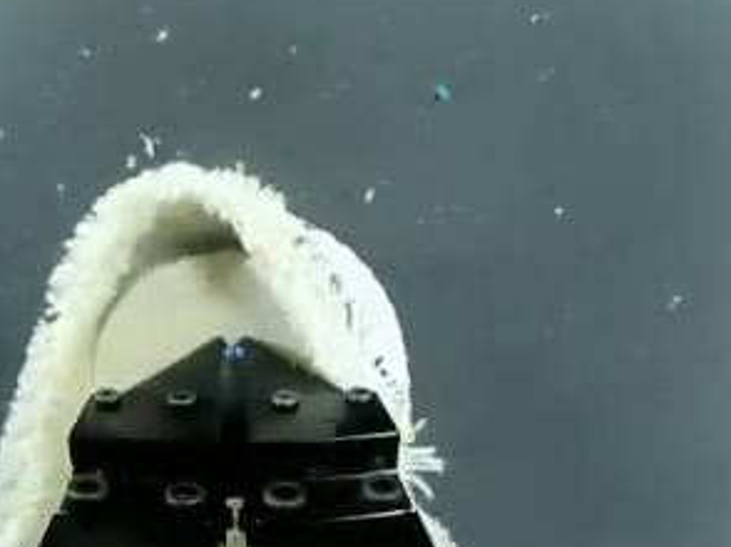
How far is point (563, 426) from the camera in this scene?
133 millimetres

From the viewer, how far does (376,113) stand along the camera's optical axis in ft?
0.46

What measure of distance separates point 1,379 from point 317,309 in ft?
0.36

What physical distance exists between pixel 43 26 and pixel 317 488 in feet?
0.57

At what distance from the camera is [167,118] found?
0.461 feet

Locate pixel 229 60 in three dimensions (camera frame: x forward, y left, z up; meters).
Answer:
(0.142, 0.039, 0.062)

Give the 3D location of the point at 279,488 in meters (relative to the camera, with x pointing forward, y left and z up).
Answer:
(0.078, 0.011, -0.034)

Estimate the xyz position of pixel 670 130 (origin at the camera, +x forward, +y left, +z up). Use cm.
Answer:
(14.0, -9.7, 3.7)

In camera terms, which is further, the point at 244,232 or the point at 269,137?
the point at 269,137

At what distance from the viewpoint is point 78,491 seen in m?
0.07

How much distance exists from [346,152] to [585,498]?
0.12 metres

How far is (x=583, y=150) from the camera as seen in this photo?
5.50 inches

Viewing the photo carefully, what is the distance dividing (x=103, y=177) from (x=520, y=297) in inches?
4.82

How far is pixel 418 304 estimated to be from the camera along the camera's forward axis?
0.14 m

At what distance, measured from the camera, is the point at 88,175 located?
5.47 inches

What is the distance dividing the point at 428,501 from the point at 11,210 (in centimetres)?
15.1

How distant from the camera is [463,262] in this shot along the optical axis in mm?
137

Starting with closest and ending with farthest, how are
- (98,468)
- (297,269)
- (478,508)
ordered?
(98,468) → (297,269) → (478,508)

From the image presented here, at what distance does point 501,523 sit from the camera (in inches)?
5.14

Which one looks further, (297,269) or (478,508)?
(478,508)

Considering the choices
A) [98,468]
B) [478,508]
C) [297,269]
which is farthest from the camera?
[478,508]
